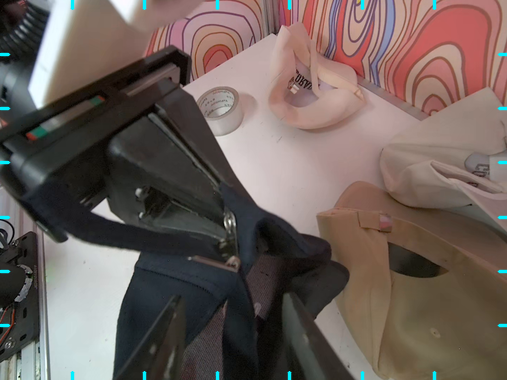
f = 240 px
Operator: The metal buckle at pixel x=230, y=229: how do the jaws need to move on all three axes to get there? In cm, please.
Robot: 0.3 cm left / 2.5 cm up / 1.4 cm forward
